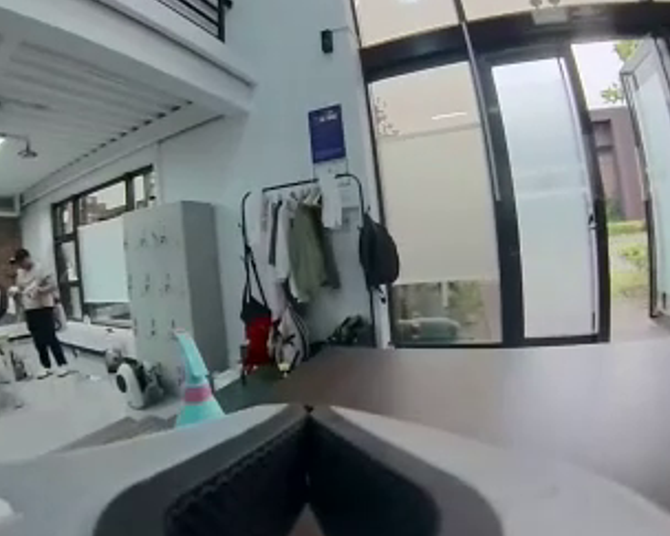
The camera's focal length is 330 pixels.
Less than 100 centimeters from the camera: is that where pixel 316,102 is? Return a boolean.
False
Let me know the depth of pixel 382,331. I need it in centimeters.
244.7 centimeters.
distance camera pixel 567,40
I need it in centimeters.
194.6 centimeters.
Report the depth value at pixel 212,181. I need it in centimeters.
292.2 centimeters.
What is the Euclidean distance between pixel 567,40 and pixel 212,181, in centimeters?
322.4 centimeters.
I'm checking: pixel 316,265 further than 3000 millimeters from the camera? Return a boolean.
False
